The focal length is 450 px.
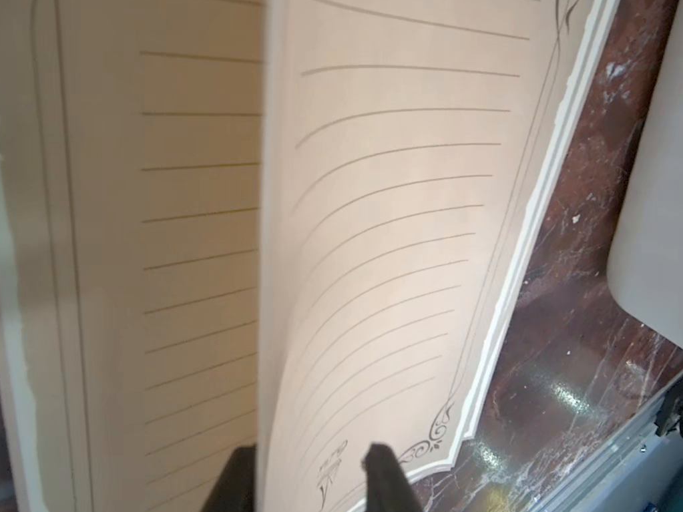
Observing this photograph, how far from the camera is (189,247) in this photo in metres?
0.12

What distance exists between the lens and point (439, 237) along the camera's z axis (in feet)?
0.59

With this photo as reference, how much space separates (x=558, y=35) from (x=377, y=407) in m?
0.16

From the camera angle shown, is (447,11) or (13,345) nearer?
(13,345)

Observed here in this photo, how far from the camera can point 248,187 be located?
120mm

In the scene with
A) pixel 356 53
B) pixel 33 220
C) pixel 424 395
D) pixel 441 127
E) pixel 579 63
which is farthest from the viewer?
pixel 424 395

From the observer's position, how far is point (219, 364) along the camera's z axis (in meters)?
0.14

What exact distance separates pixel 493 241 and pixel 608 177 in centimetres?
9.1

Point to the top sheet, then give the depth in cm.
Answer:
(402, 163), 15.0 cm

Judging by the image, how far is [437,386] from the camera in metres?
0.23

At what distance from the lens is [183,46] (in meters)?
0.10

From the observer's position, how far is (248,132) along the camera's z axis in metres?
0.11

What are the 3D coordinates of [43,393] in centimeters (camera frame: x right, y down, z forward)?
(-7.5, 3.2, 11.1)

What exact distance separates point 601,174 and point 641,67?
50 mm

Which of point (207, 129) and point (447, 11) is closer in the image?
point (207, 129)

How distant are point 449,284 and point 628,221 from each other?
127mm

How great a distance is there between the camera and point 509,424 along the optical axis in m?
0.31

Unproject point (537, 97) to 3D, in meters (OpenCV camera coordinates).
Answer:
(0.075, -0.058, 0.175)
